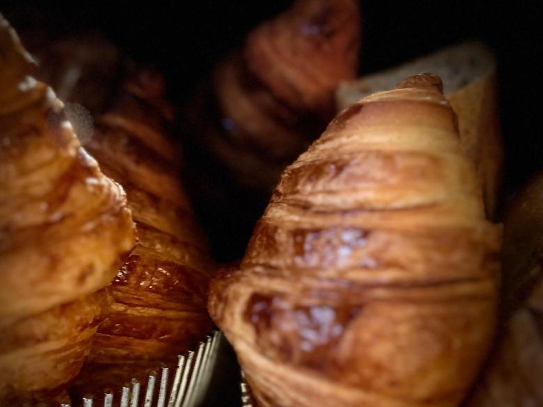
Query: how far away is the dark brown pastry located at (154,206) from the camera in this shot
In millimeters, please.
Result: Depth: 368 millimeters.
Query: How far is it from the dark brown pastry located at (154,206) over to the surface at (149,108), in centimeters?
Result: About 3.8 centimeters apart.
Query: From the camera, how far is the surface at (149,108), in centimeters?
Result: Around 38.4 centimeters.
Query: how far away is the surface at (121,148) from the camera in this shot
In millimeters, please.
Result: Depth: 367 millimeters.
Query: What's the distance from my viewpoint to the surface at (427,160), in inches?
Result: 11.8 inches from the camera.
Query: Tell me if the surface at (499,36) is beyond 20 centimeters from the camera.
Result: yes
